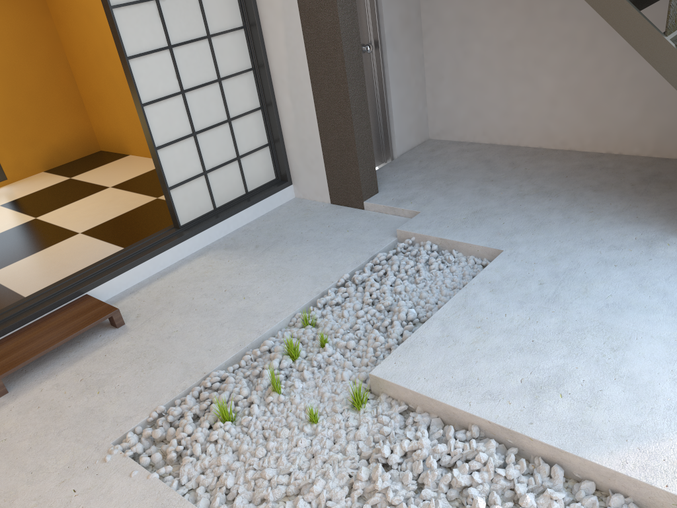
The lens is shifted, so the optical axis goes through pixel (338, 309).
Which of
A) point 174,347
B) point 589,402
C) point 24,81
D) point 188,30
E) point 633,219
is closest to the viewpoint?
point 589,402

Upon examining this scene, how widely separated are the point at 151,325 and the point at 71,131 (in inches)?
143

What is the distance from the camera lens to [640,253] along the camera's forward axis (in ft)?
9.50

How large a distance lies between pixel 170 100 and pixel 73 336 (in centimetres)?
157

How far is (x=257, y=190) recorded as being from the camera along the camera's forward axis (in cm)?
424

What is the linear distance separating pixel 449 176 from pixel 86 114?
12.7ft

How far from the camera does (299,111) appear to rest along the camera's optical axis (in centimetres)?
397

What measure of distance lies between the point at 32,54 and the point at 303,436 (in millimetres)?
4974

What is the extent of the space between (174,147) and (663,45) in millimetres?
2706

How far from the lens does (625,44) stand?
12.1 feet

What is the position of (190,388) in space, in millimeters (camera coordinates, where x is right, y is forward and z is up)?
(-668, 2625, -357)

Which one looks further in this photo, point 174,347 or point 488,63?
point 488,63

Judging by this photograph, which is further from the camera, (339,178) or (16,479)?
(339,178)

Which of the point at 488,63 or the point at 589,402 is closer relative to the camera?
the point at 589,402

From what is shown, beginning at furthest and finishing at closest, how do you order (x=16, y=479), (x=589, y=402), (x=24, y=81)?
(x=24, y=81) > (x=16, y=479) > (x=589, y=402)

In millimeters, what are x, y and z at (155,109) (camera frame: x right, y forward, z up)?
(-1103, 3511, 1201)

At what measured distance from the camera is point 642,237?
3022 mm

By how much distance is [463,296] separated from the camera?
2.80 m

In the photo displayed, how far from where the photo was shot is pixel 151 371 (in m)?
2.77

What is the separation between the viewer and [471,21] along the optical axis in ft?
14.0

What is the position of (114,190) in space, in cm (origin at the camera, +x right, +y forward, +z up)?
(-185, 484, 99)

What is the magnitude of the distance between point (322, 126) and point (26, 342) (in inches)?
88.1

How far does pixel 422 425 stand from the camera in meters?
2.22
